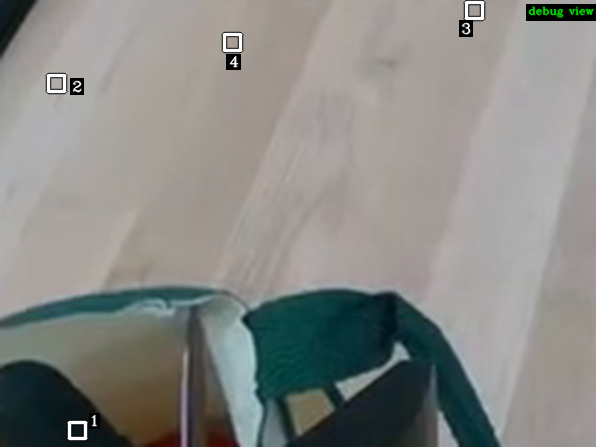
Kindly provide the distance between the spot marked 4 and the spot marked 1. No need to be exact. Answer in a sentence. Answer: I get 11 inches.
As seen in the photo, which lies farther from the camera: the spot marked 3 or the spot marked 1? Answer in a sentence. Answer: It would be the spot marked 3.
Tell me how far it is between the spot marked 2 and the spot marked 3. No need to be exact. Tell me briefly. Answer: Roughly 8 inches in a straight line.
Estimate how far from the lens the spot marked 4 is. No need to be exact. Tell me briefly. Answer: 20 inches, roughly.
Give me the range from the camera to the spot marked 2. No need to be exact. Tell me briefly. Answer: Roughly 20 inches from the viewpoint.
